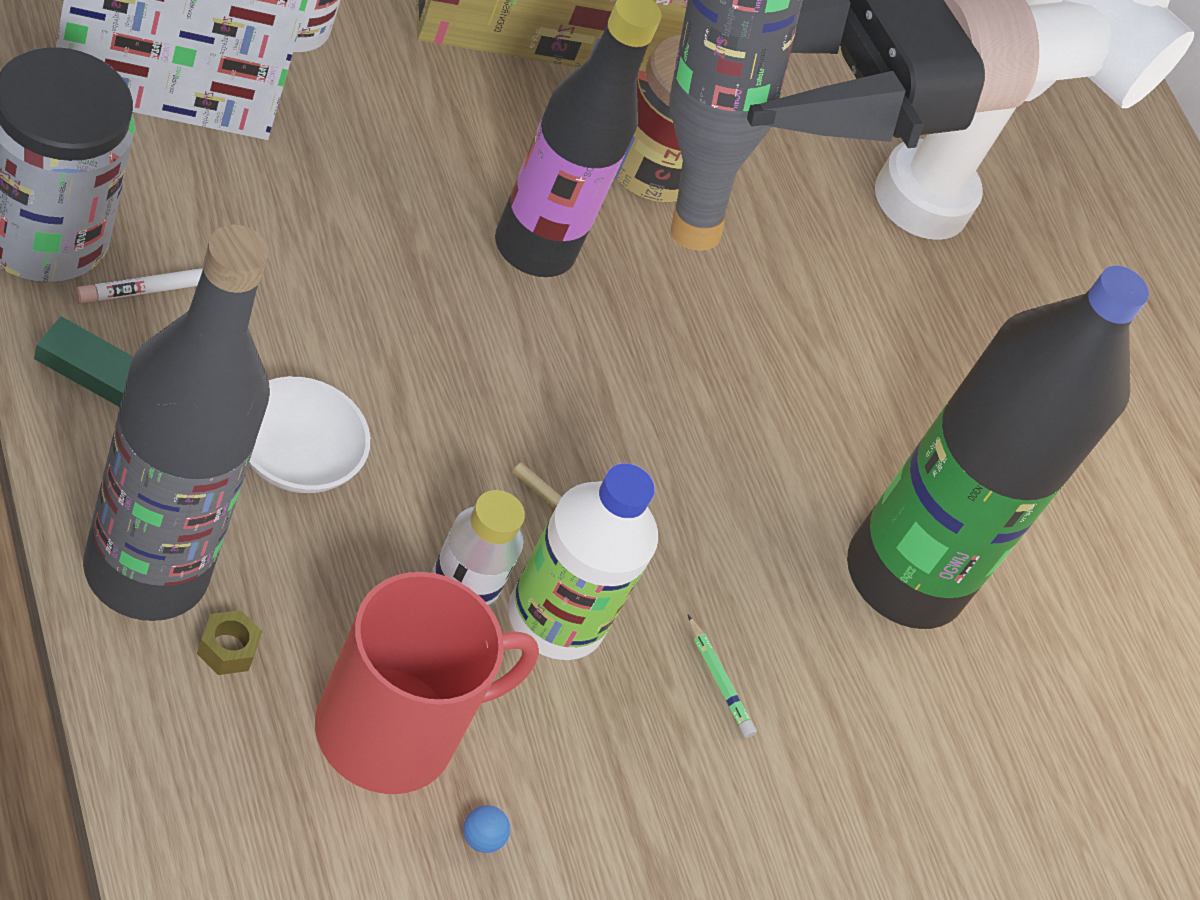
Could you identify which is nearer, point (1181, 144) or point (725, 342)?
point (725, 342)

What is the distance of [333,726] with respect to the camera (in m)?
1.35

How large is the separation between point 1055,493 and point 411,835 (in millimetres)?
446

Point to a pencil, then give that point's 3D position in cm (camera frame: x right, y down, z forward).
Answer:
(722, 681), at (7.7, 14.5, 148.3)

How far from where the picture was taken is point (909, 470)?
150.1 cm

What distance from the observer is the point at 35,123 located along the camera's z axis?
4.632 ft

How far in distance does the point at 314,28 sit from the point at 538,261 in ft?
0.79

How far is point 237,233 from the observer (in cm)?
118.8

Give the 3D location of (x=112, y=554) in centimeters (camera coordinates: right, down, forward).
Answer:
(-27.8, 6.0, 135.2)

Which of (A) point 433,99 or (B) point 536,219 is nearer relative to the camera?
(B) point 536,219

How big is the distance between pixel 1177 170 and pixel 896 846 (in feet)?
2.35

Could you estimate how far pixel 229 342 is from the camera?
1221mm

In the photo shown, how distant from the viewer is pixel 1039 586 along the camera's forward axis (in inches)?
63.71

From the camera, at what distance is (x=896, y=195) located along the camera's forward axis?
1763 millimetres

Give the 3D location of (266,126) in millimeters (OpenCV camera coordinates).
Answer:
(-229, -222, 1627)

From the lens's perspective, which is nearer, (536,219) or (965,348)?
(536,219)

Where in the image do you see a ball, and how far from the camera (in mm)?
(486, 829), 1352 mm

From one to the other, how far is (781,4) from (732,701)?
459 mm

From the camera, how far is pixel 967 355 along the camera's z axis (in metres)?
1.73
